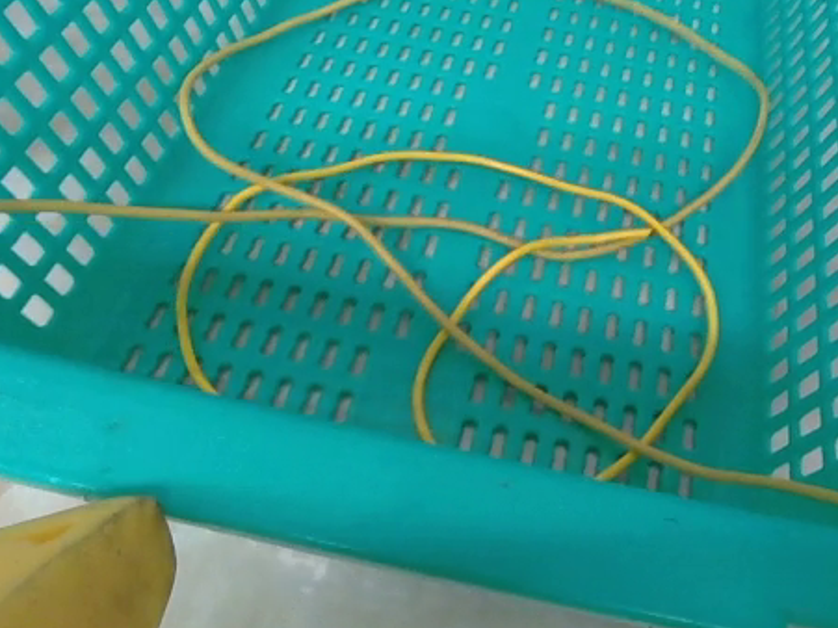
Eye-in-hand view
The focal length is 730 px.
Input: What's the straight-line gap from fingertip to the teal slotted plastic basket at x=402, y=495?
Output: 19 millimeters
